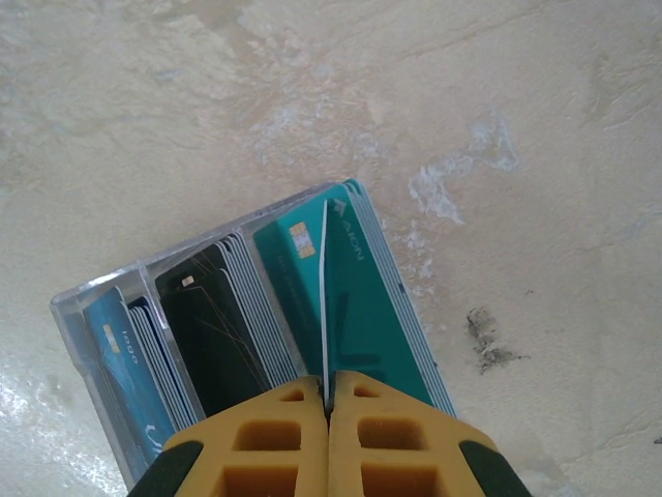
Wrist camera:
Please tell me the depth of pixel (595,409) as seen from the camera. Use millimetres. Approx. 193 mm.
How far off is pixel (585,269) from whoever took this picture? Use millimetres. Approx. 196 mm.
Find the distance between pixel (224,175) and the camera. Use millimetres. Approx. 182 mm.
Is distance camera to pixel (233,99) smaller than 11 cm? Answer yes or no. No.
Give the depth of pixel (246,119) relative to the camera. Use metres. Approx. 0.184 m.
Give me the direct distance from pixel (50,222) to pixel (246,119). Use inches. Approx. 3.8 in.
